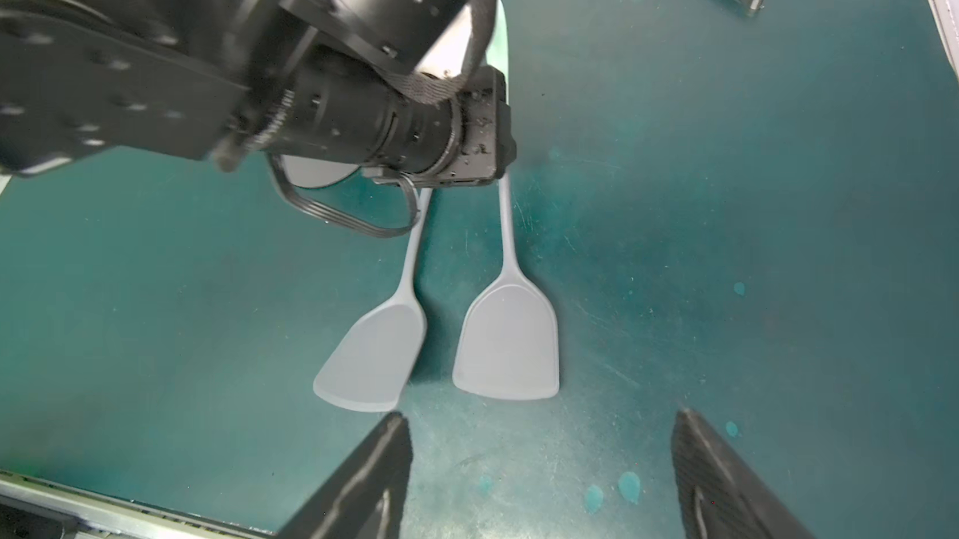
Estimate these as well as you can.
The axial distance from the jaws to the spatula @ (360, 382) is 0.171 m.
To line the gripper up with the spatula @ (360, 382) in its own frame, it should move 0.152 m to the left and 0.179 m down.
